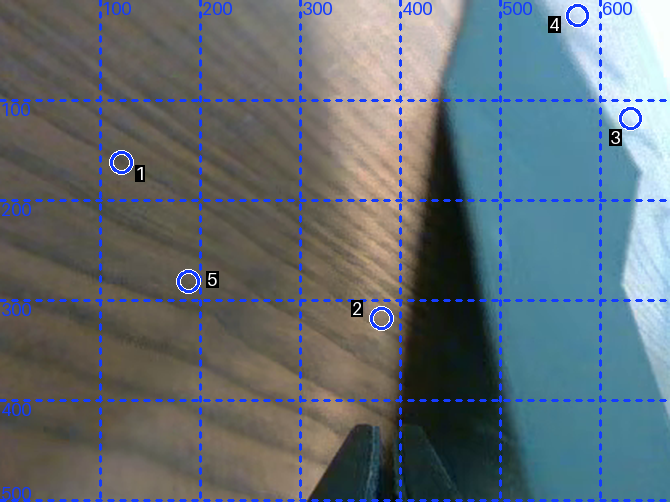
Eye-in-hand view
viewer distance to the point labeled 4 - 10.4 inches
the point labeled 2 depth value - 6.5 inches
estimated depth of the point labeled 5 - 4.8 inches
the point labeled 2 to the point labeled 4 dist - 8.1 inches
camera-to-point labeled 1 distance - 4.4 inches
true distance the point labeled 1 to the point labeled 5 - 1.1 inches
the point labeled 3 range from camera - 12.5 inches
